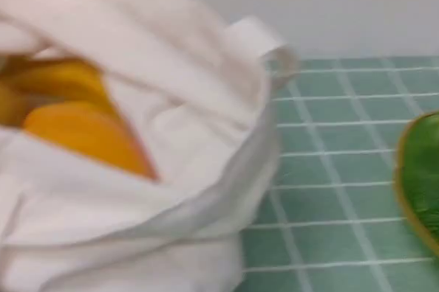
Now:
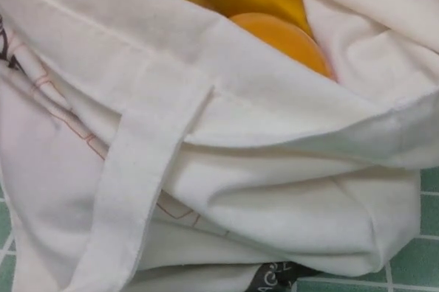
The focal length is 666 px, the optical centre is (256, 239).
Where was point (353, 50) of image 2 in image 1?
[158, 121]
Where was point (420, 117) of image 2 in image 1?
[214, 200]
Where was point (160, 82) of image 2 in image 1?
out of view
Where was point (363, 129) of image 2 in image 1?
[164, 220]
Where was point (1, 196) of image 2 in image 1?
out of view
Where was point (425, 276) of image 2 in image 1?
out of view
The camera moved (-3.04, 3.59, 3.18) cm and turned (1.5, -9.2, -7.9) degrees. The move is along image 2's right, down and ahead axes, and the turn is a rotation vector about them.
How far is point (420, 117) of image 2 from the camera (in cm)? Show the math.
Match in image 1: (214, 200)
Lens distortion: small
Corrected for the turn = (214, 200) rotated by (-1.5, 9.2, 7.9) degrees = (325, 219)
Shift in y = 219 - 117 = 102 px
Pixels from centre = 219 - 239 = -20 px
Depth = (focal length × move down - pixels from centre × move ahead) / shift = (666 × 3.59 - (-20) × 3.18) / 102 = (2390.94 - (-63.6)) / 102 = 2454.54 / 102 = 24.1 cm
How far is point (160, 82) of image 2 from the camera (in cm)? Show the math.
Match in image 1: out of view, so can't triangulate
Estimated depth ≈ 23.6 cm
